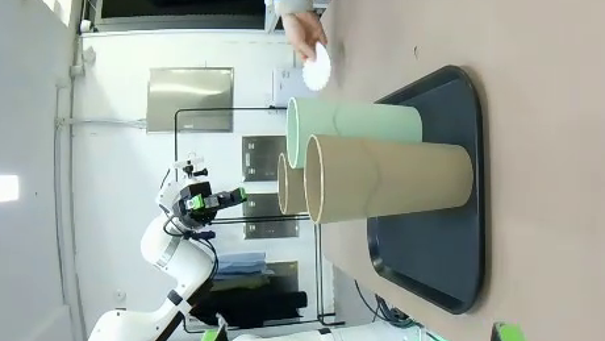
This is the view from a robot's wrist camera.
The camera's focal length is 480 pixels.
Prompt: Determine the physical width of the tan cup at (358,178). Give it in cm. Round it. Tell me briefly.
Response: Probably around 7 cm.

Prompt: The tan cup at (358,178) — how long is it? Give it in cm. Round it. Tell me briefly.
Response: My estimate is 17 cm.

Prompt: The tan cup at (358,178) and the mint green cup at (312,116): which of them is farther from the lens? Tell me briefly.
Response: The mint green cup lies farther out.

